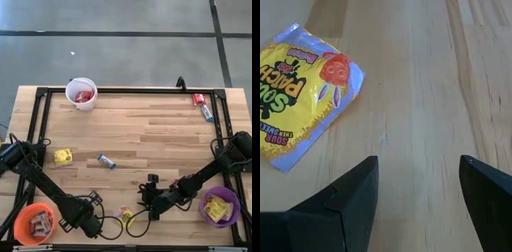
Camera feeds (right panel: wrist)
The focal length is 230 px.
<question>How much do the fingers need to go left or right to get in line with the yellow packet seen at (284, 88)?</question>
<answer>left: 7.6 centimetres</answer>
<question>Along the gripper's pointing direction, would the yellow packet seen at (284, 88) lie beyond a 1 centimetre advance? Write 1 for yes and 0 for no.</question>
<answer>1</answer>
